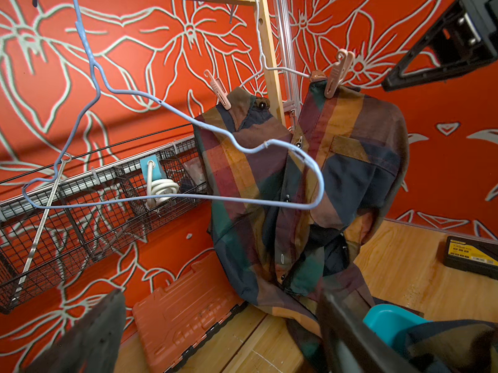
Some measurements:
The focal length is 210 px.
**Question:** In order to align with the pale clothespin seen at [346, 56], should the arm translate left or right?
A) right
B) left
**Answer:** A

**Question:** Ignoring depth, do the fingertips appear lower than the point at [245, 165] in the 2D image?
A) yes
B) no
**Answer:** A

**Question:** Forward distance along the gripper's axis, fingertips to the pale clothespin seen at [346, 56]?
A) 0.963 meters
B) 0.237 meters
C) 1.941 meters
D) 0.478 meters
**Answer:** B

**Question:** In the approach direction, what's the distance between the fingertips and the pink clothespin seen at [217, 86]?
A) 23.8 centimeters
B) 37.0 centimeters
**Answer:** B

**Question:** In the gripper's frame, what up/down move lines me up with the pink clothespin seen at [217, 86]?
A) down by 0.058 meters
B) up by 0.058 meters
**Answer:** B

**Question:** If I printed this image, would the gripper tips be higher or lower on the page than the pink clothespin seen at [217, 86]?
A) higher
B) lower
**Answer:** B

